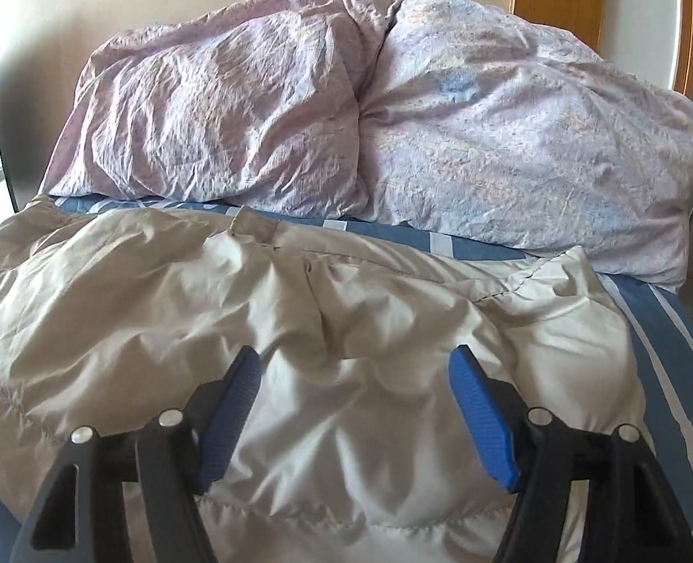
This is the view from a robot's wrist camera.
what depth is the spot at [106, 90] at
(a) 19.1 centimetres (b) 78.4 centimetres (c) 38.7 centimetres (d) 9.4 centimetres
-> (c) 38.7 centimetres
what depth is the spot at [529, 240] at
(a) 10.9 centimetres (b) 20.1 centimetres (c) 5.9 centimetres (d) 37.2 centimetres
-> (d) 37.2 centimetres
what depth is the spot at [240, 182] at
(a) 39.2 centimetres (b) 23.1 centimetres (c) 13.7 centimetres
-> (a) 39.2 centimetres
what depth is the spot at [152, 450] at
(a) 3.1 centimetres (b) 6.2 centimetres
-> (b) 6.2 centimetres
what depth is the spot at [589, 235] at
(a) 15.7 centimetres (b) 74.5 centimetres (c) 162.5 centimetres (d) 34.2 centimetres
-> (d) 34.2 centimetres
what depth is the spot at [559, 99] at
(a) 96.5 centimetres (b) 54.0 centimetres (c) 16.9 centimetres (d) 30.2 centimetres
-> (d) 30.2 centimetres
